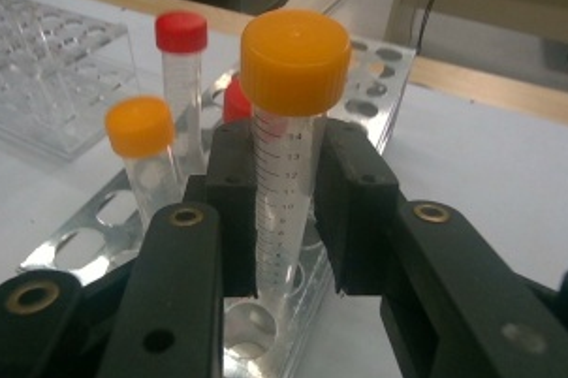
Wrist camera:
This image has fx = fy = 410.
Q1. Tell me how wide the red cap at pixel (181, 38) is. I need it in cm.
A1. 1.9 centimeters

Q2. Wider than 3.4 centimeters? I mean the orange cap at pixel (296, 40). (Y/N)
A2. N

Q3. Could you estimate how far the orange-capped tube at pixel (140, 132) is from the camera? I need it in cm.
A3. 12.4 centimeters

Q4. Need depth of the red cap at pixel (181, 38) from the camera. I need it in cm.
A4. 15.9 centimeters

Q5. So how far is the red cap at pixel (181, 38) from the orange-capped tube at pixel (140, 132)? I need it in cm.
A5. 5.3 centimeters

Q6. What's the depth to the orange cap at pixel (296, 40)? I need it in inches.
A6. 2.8 inches

